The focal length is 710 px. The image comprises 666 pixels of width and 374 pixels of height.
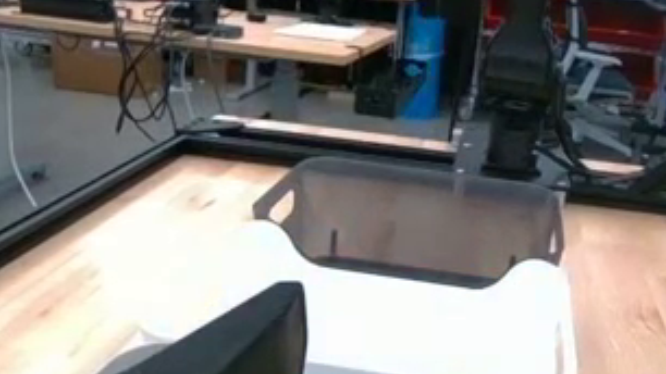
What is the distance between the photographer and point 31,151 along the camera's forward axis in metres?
3.395

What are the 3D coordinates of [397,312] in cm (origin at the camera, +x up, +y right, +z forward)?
(-7.0, 3.7, 39.2)

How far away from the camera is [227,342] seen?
0.276ft

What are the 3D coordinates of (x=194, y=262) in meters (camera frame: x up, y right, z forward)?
(-0.058, -0.104, 0.562)

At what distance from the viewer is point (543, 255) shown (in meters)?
0.530

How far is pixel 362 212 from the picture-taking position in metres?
0.566

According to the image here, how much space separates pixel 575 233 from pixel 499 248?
0.145 meters

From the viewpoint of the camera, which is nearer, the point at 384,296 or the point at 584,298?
the point at 384,296

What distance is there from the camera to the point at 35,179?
3087mm

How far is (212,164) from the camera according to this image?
79.4 centimetres

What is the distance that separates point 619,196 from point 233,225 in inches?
15.81

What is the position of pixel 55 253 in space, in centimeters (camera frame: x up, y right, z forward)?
(-5.1, -20.9, 57.2)

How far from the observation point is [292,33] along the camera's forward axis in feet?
7.419

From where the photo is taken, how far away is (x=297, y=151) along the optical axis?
0.812 metres

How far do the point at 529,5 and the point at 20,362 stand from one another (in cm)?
51.8

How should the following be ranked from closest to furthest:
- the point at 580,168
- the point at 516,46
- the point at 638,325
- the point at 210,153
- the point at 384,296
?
the point at 384,296
the point at 638,325
the point at 516,46
the point at 580,168
the point at 210,153

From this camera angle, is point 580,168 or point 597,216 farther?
point 580,168

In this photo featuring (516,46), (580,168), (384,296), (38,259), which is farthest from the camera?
(580,168)

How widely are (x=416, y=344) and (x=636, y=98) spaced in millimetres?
4122

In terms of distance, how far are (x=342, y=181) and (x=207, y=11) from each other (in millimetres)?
1723

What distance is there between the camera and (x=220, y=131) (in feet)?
2.797

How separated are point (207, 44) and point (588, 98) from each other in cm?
263.2

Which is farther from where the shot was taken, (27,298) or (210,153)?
(210,153)
